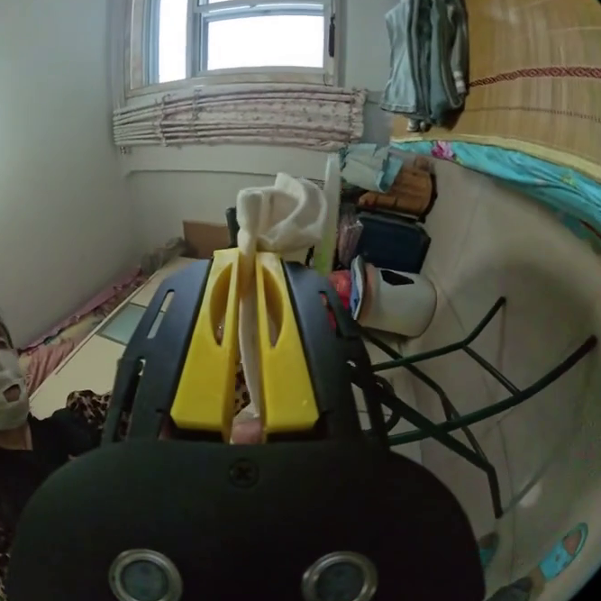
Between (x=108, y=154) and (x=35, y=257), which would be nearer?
(x=35, y=257)

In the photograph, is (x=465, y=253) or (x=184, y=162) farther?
(x=184, y=162)

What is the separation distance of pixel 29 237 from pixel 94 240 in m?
0.812

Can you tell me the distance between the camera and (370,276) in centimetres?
176.0

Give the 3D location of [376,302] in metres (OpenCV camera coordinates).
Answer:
(0.519, 0.015, 1.709)

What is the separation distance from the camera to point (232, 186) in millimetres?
2425

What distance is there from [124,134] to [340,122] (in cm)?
221.4

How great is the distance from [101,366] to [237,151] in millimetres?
2261

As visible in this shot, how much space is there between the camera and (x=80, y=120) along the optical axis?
1.425 metres

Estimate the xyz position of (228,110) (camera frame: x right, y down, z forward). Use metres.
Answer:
(-0.566, -1.693, 1.787)

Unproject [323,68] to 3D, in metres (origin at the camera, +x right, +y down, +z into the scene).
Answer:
(0.329, -2.048, 1.701)

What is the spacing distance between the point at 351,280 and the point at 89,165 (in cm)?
279.6

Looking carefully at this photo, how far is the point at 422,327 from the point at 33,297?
3.314 meters

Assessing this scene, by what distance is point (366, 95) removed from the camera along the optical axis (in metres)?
1.683

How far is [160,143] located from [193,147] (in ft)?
1.124

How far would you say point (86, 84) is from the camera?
1.281 meters

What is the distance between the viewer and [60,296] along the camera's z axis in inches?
69.64

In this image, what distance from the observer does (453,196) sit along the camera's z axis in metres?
1.489

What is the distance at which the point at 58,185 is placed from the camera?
4.760 ft

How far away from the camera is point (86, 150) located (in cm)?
164.7
